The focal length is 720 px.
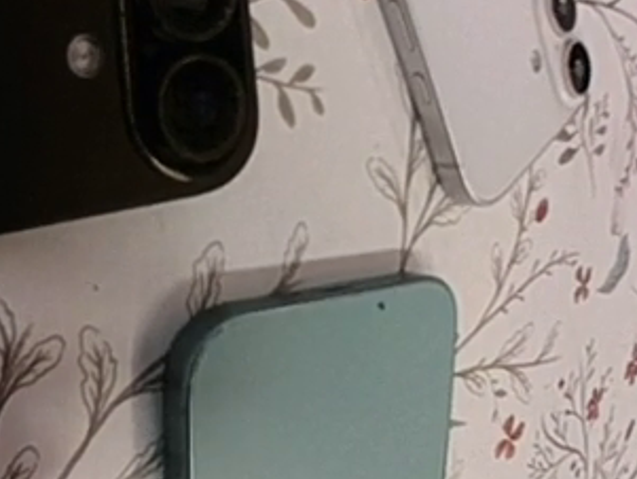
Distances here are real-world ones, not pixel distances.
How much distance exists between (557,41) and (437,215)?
59 mm

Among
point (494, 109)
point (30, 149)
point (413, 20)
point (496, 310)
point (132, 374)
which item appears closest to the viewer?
point (30, 149)

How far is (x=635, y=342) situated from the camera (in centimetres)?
25.9

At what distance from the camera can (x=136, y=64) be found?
0.097 m

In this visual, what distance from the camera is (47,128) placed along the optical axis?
0.295 feet

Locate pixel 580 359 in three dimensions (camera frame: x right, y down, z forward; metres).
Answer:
(0.086, 0.040, 0.224)

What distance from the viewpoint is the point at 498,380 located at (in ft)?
0.618

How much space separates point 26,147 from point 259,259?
1.97 inches

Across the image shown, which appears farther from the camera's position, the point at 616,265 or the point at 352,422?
the point at 616,265

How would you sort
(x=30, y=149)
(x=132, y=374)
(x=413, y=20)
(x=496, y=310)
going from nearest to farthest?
1. (x=30, y=149)
2. (x=132, y=374)
3. (x=413, y=20)
4. (x=496, y=310)

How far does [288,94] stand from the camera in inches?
5.01

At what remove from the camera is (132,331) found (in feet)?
0.364

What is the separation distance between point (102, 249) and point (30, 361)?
0.066 feet

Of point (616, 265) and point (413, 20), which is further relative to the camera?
point (616, 265)

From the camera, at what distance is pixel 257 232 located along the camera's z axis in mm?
126

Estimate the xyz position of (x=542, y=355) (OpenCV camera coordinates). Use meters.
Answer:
(0.066, 0.034, 0.205)

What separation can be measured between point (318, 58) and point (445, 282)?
5.6 cm

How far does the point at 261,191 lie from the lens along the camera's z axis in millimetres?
125

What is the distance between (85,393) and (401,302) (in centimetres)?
6.6

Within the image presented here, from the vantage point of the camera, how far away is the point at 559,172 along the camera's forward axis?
20.0cm

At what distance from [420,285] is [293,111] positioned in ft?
0.150

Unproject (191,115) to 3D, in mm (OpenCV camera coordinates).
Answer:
(-19, -18, 103)

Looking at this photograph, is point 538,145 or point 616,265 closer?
point 538,145
